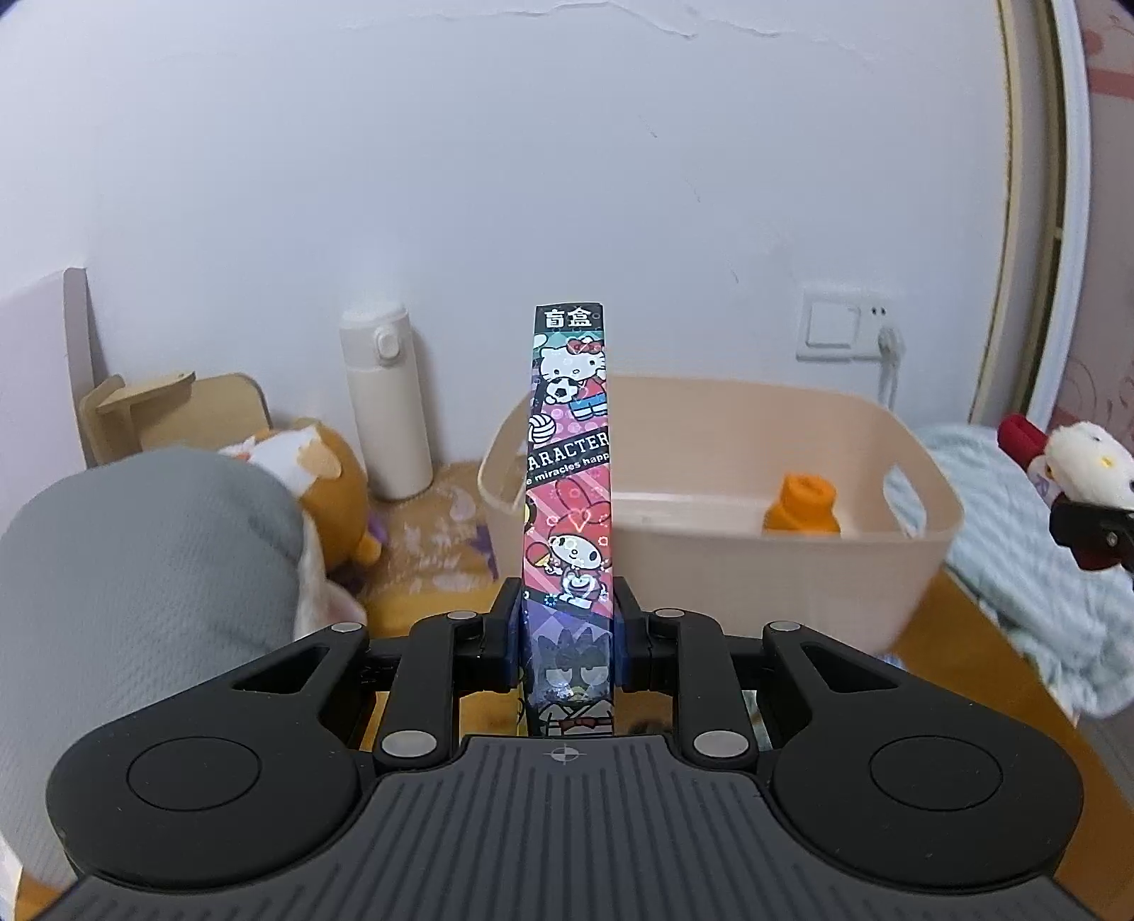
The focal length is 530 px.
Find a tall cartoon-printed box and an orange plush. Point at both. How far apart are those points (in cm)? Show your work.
Tall cartoon-printed box: pixel (571, 454), depth ≈ 13.6 cm
Orange plush: pixel (320, 482), depth ≈ 35.9 cm
Gap in the image plane ≈ 18.4 cm
Depth gap = 35.9 − 13.6 = 22.3 cm
Total distance = √(gap in the image plane² + depth gap²) = √(18.4² + 22.3²) = 28.9 cm
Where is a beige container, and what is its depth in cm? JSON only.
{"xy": [716, 560], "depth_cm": 26.1}
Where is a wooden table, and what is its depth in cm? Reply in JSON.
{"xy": [979, 659], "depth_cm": 29.0}
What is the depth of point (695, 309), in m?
0.531
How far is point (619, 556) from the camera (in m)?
0.271
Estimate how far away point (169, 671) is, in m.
0.176
